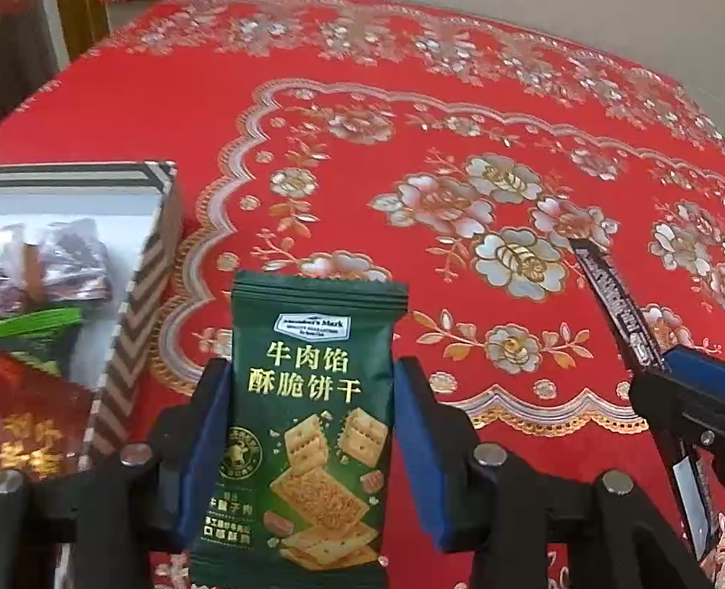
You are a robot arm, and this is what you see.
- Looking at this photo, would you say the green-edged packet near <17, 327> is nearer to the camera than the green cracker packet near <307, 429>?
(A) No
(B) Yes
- A
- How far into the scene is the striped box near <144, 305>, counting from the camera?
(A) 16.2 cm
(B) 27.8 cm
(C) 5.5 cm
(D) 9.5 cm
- A
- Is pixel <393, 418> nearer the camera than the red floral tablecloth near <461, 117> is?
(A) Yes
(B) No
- A
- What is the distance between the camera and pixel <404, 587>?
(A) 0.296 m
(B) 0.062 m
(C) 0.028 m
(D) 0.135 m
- D
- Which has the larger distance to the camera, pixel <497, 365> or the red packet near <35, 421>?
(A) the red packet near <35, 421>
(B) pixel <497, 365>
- B
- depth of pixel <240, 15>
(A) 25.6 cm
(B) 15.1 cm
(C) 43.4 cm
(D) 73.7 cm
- C
